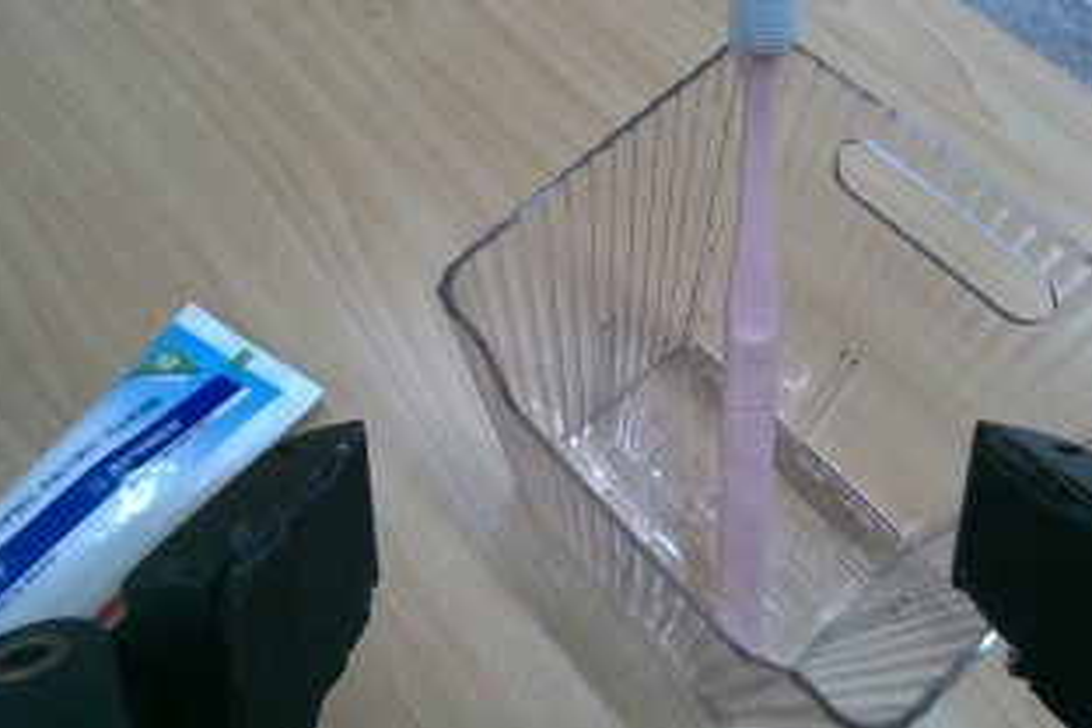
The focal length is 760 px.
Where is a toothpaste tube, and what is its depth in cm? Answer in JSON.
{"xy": [208, 400], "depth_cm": 23.3}
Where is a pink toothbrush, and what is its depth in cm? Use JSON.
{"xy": [747, 358], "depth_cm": 17.0}
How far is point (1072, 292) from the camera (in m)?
0.140
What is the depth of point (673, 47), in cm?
31.8
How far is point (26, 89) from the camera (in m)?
0.304
